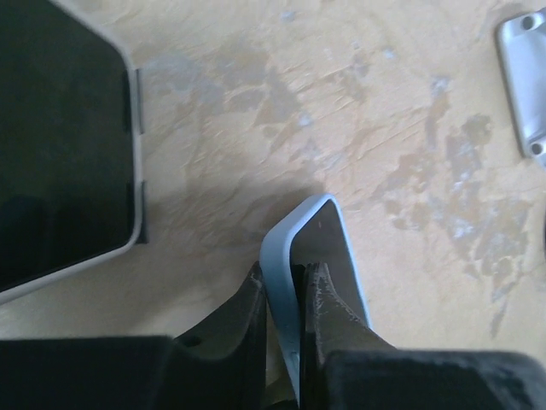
[request] Which has the larger depth value, the surface at column 308, row 195 or the surface at column 152, row 114?
[reply] the surface at column 308, row 195
[request] Which has the larger depth value, the surface at column 314, row 43 or the surface at column 185, row 103?
[reply] the surface at column 314, row 43
[request] Which has the larger depth value, the surface at column 171, row 155 or the surface at column 530, row 155?
[reply] the surface at column 530, row 155
[request] Estimate how far from the lens the surface at column 91, row 188 is.
[reply] approx. 119 millimeters
[request] Judging from the image, how far is the surface at column 91, row 188 from the surface at column 530, row 155?
[reply] approx. 311 millimeters
